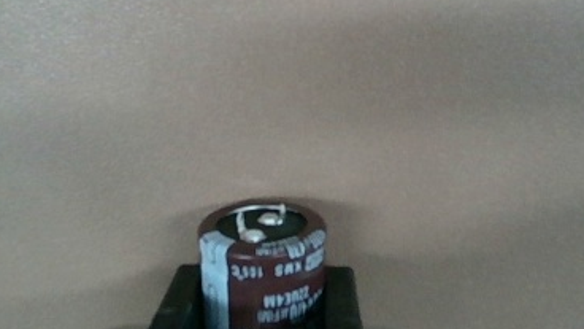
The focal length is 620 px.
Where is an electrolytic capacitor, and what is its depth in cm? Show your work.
Position in the image: (264, 313)
Endpoints: (204, 316), (323, 315)
Apparent size = √((323 - 204)² + (316 - 315)²) = 119 px
Physical size ≈ 2.7 cm
Distance = focal length × physical size / apparent size = 620 × 2.7 / 119 = 14.1 cm
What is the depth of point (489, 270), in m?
0.168
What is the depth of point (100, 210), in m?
0.165
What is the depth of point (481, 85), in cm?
16.1
